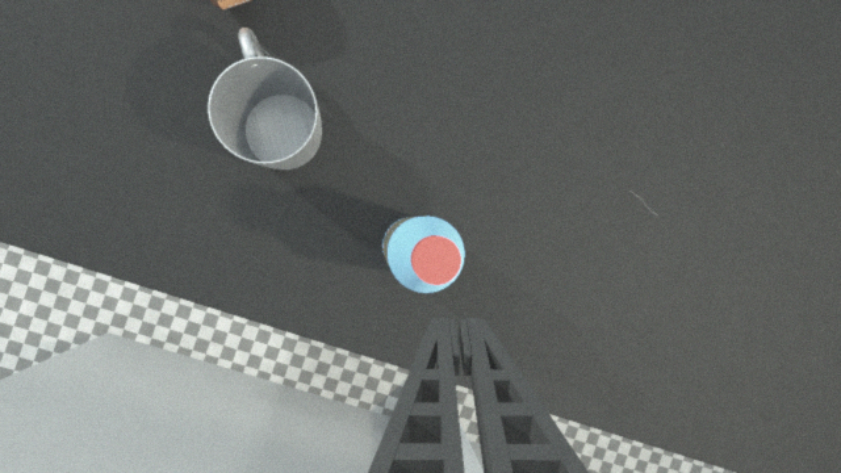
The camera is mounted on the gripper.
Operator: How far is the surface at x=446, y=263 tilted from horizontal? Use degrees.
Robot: 0 degrees
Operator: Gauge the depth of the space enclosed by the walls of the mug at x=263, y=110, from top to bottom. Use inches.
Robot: 3.2 inches
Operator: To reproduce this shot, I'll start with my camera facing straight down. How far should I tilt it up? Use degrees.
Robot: 7 degrees
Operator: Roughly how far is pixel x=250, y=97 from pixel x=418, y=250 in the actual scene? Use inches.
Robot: 8.7 inches
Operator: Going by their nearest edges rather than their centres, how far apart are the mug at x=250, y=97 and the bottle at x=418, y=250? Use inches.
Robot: 3.6 inches
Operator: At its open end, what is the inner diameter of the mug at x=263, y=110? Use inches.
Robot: 2.9 inches
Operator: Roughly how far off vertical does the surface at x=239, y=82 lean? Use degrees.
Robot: 2 degrees
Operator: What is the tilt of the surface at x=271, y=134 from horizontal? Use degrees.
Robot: 0 degrees
